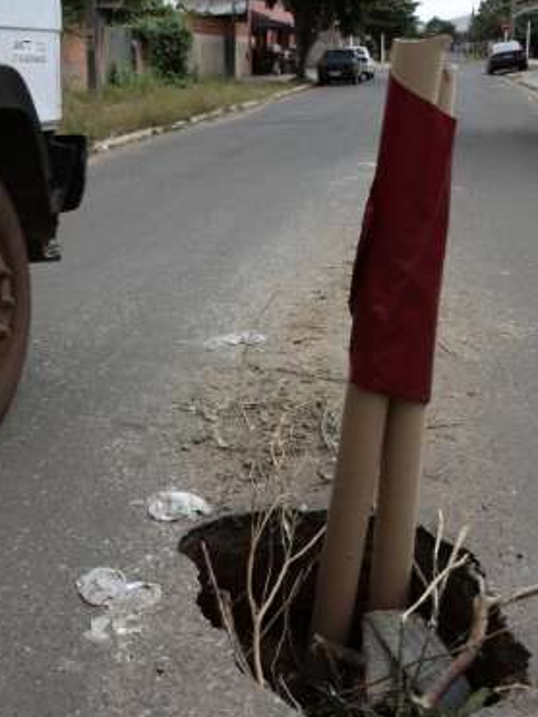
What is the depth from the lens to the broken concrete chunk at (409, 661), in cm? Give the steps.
Edge pixels: (364, 680), (467, 681)
True span parallel to the image plane: about 25.8 cm
Span in pixels = sqrt((467 - 364)^2 + (681 - 680)^2) = 103 px
Focal length: about 950 px
Depth = focal length * true span / span in pixels = 950 * 25.8 / 103 = 238.0 cm
